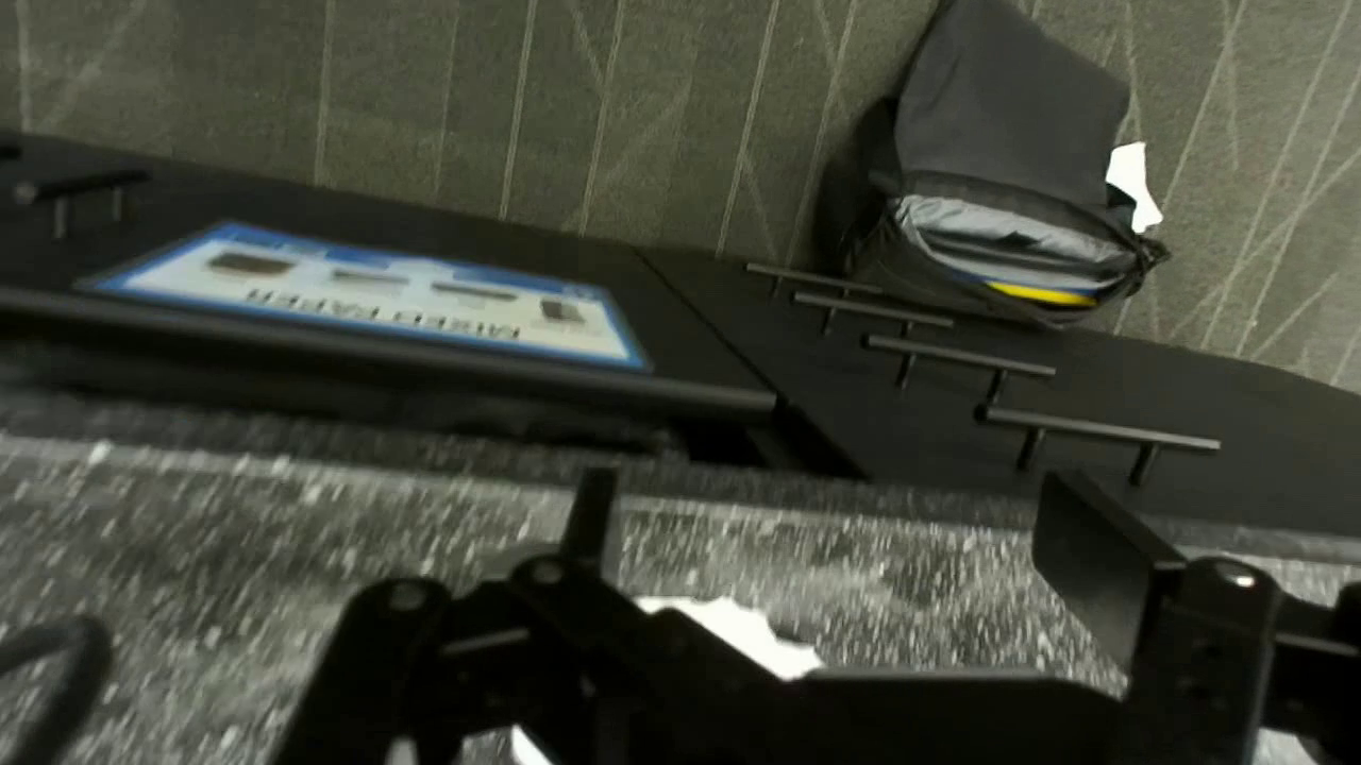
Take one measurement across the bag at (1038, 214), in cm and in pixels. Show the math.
Real size ~ 42.0 cm
Opposite edges: (876, 104), (1141, 284)
Apparent size = sqrt((1141 - 876)**2 + (284 - 104)**2) = 320 px
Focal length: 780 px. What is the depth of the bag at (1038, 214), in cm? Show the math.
Distance = focal length * real size / apparent size = 780 * 42.0 / 320 = 102.4 cm
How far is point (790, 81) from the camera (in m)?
1.04
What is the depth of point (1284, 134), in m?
1.25
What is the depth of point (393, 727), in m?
0.08
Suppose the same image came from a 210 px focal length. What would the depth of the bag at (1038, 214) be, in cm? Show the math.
Distance = focal length * real size / apparent size = 210 * 42.0 / 320 = 27.6 cm
